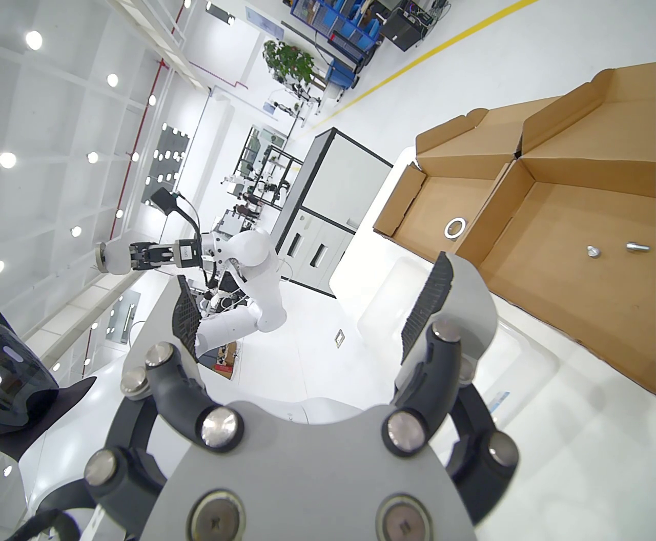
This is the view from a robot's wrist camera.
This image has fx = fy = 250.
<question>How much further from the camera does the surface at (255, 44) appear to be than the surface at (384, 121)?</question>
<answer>approximately 6.1 ft</answer>
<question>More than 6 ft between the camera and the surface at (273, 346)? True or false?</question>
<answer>true</answer>
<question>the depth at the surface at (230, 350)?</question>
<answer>approximately 16.6 ft</answer>
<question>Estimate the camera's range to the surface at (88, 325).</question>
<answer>approximately 14.5 ft</answer>
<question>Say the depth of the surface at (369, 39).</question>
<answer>approximately 14.7 ft</answer>
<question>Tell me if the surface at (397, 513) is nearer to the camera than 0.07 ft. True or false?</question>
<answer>false</answer>
